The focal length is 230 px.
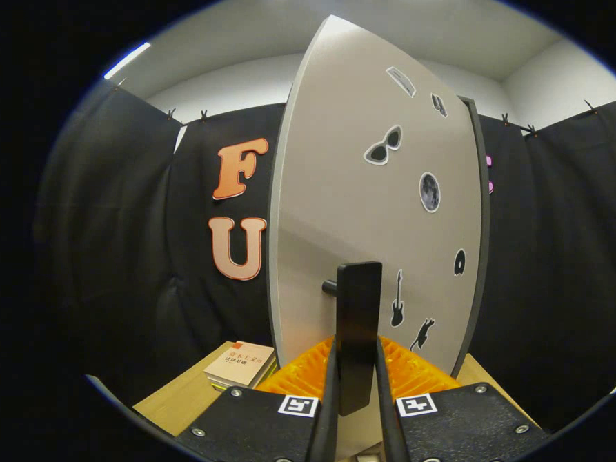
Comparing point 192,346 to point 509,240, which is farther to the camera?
point 192,346

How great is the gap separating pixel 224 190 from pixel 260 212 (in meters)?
0.23

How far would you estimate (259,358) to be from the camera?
59.8cm

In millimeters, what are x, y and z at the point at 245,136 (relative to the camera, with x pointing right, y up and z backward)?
(-318, 502, -958)

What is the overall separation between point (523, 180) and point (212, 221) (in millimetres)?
1459

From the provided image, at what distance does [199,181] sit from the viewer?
0.98 metres

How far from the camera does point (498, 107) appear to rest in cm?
84.9

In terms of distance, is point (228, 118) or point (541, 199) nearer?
point (541, 199)

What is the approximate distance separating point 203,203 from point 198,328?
2.174ft

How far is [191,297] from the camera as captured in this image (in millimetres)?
927

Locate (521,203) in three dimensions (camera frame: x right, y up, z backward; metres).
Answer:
(0.946, 0.174, -0.681)

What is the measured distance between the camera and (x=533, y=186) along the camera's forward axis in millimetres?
655

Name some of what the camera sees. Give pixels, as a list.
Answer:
- shoe cabinet door (362, 215)
- worktop (179, 405)

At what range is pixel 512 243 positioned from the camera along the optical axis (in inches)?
26.98

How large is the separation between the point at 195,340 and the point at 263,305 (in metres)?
0.48

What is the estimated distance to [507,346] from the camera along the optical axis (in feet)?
2.02

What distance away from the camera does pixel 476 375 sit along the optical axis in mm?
469

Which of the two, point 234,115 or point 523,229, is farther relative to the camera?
point 234,115
